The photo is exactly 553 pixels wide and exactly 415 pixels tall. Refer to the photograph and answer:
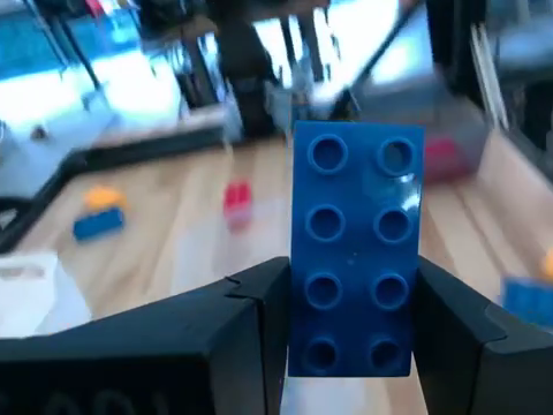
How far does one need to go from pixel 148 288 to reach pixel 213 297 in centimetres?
40.7

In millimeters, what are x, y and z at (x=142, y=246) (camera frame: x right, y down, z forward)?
(-176, 51, 510)

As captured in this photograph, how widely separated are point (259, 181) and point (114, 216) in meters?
0.21

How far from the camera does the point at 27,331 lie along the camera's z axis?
43.2cm

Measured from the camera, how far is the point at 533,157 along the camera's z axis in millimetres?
458

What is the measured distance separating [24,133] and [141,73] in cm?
125.4

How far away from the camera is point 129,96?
3771 millimetres

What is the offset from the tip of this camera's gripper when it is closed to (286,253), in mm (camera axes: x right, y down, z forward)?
(-8, 32, 324)

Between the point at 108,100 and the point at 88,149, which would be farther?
the point at 108,100

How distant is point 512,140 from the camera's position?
499mm

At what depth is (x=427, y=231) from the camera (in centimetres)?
40.4

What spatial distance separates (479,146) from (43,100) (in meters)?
4.71

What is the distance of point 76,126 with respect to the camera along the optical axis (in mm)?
3556

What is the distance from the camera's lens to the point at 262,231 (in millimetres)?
475

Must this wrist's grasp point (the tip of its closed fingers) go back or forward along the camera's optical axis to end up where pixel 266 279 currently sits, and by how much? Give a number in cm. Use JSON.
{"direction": "back", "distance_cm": 2.7}

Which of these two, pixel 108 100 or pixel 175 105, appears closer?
pixel 175 105

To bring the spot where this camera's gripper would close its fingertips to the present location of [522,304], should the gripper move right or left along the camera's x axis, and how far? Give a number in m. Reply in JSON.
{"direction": "right", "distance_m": 0.181}

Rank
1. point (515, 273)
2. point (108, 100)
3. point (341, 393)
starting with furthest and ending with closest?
point (108, 100)
point (515, 273)
point (341, 393)

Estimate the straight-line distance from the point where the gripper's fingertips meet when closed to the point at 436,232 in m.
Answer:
0.33

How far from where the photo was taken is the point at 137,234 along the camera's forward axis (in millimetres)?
535

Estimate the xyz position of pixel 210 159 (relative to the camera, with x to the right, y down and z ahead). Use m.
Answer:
(-0.114, -0.083, 0.662)

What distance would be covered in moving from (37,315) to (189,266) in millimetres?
170

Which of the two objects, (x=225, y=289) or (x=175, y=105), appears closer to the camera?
(x=225, y=289)

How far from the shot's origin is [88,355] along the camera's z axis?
0.121ft

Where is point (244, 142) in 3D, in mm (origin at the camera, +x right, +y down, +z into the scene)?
(-55, -115, 672)

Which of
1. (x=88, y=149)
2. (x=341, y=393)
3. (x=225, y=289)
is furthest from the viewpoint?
(x=88, y=149)

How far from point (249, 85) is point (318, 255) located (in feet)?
1.88
